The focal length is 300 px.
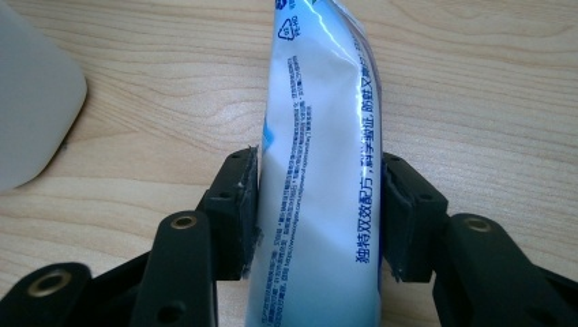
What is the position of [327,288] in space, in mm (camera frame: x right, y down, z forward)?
(10, 32, 76)

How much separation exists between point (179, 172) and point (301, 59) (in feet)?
0.25

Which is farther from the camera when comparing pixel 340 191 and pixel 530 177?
pixel 530 177

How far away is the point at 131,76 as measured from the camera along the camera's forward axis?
0.486ft

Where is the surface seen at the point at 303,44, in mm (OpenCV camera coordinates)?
(4, -33, 82)

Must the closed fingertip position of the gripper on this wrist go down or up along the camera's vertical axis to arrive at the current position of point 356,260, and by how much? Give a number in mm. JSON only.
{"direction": "down", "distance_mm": 19}

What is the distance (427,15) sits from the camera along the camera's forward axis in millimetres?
138

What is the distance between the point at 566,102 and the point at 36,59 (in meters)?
0.21

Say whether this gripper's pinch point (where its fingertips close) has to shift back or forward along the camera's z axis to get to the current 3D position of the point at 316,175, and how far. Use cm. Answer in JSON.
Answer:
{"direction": "back", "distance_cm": 3.8}

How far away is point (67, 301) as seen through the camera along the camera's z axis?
1.97 inches

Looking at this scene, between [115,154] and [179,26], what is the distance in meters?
0.07

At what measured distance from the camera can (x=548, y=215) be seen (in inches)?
4.21

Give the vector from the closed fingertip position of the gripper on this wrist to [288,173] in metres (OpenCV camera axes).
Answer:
(-0.009, -0.004, -0.031)

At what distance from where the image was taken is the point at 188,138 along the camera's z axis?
0.13 meters

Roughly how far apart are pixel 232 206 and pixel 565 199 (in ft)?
0.40

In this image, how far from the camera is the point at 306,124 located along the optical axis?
0.262 ft

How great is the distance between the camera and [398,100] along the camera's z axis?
0.417ft

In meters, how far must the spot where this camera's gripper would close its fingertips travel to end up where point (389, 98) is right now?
0.05

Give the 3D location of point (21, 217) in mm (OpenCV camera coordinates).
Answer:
(-120, 24, 133)

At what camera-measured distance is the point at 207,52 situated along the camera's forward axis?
0.482 ft

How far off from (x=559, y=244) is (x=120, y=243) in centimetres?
16.7

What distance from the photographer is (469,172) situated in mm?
115

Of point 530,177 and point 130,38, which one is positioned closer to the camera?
point 530,177

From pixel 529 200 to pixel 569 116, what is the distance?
0.04 meters

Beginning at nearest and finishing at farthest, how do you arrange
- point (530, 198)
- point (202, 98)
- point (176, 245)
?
1. point (176, 245)
2. point (530, 198)
3. point (202, 98)

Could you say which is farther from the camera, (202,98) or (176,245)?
(202,98)

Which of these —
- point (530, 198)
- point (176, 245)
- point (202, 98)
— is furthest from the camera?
point (202, 98)
